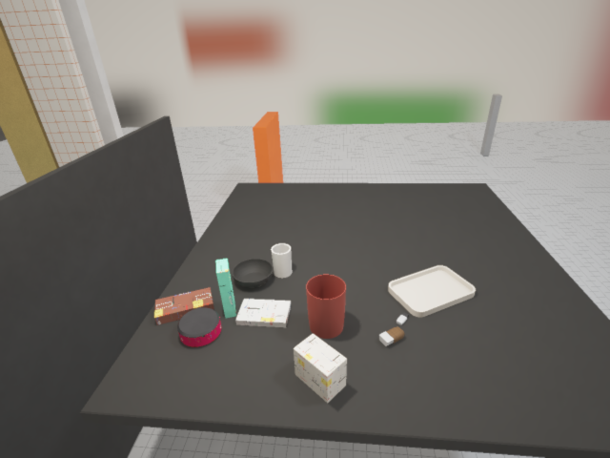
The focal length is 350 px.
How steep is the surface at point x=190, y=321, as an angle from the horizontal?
0 deg
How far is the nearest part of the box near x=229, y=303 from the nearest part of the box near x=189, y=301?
23 mm
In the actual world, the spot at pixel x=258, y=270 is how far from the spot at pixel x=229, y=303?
172 mm
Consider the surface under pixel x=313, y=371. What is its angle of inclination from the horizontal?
89 deg
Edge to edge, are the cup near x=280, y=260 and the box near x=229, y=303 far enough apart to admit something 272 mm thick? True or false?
False
